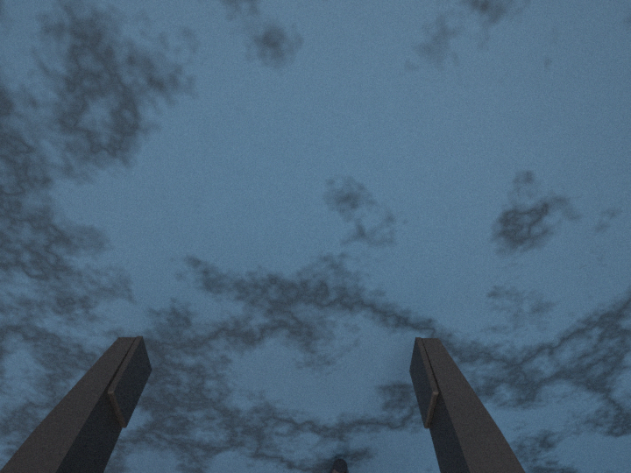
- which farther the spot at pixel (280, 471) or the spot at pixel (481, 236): spot at pixel (280, 471)
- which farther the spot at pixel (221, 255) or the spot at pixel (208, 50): spot at pixel (221, 255)
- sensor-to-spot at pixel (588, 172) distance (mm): 105
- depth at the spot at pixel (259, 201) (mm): 109
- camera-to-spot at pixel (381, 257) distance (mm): 119
